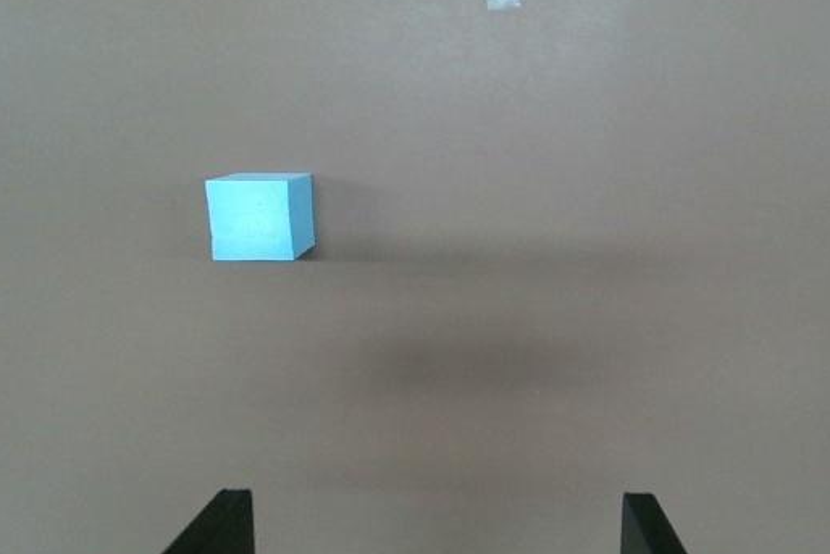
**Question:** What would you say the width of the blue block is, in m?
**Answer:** Approx. 0.07 meters

